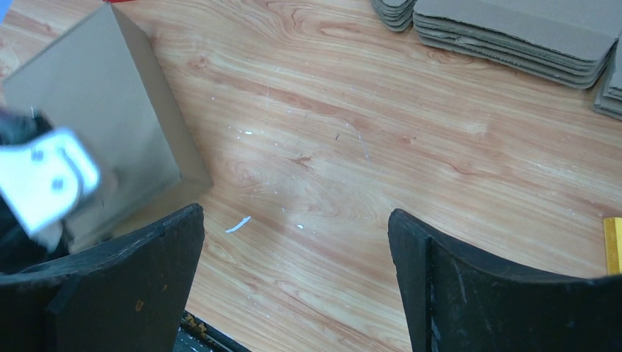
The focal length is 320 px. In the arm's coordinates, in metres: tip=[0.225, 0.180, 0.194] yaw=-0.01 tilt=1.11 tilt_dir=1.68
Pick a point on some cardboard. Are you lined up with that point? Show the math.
Cardboard: pixel (94, 81)
Where the gripper would land if it went straight down: (346, 228)
Error right in the image ≈ -0.279 m
Error up in the image ≈ 0.172 m
Image right, in the arm's axes = (cos(yaw), sin(yaw)) = (cos(-0.01), sin(-0.01)) = (1.000, -0.010)
Image up, in the arm's axes = (-sin(yaw), cos(yaw)) = (0.010, 1.000)
Move = error right · image right + error up · image up = -0.279 · (1.000, -0.010) + 0.172 · (0.010, 1.000) = (-0.277, 0.175) m
New position = tip + move = (0.225, 0.180) + (-0.277, 0.175) = (-0.052, 0.355) m
Distance to move = √((-0.277)² + 0.175²) = 0.328 m
Lined up (within 0.02 m)? 0.328 ≥ 0.02, so no
